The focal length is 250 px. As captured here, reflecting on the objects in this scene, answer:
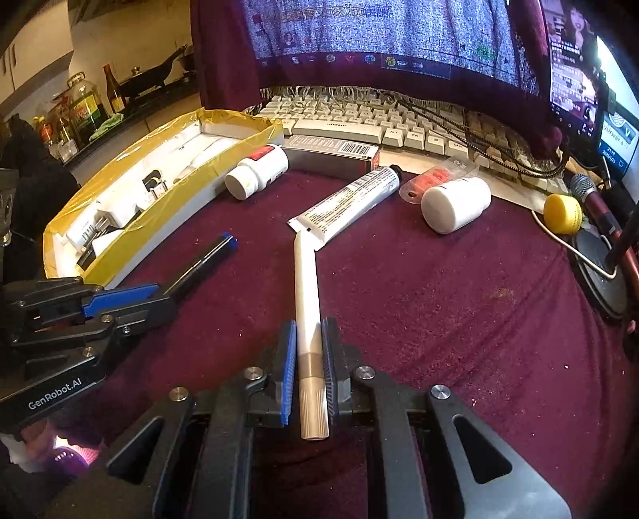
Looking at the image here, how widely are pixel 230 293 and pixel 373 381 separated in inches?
4.23

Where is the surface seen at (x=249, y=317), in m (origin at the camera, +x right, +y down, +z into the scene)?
(-0.034, 0.033, 0.139)

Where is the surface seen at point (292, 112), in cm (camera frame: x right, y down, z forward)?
(-1.9, -19.9, 28.5)

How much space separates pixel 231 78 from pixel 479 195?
349 mm

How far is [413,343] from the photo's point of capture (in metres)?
0.116

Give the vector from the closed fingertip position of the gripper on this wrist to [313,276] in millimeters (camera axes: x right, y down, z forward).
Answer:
(2, -28, 14)

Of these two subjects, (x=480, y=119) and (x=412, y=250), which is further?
(x=480, y=119)

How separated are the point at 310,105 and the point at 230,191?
0.185 metres

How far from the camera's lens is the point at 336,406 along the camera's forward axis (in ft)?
0.221

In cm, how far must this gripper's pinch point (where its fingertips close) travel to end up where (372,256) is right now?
6.4

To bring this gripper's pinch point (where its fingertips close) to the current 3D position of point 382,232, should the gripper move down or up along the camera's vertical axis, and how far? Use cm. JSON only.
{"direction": "up", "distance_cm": 5.7}

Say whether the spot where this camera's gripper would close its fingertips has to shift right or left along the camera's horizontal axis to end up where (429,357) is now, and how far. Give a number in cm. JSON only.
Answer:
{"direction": "right", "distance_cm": 6.2}

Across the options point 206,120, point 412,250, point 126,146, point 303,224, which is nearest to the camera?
point 412,250

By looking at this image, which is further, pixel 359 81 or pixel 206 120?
pixel 206 120

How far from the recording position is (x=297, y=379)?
0.338ft

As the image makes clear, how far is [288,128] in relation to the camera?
266 mm

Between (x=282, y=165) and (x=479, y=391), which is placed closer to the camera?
(x=479, y=391)

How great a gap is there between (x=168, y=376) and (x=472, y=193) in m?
0.236

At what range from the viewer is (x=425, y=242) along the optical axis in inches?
6.26

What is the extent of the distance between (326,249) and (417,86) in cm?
27.2

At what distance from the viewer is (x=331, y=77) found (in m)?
0.267

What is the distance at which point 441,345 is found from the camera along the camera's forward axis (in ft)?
0.367

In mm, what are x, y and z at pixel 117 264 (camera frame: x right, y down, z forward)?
(-153, 2, 155)

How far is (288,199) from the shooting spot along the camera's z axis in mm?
206

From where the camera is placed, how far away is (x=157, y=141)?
0.924 ft

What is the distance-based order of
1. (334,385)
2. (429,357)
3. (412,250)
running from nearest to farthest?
(334,385), (429,357), (412,250)

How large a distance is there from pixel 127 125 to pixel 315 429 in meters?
1.049
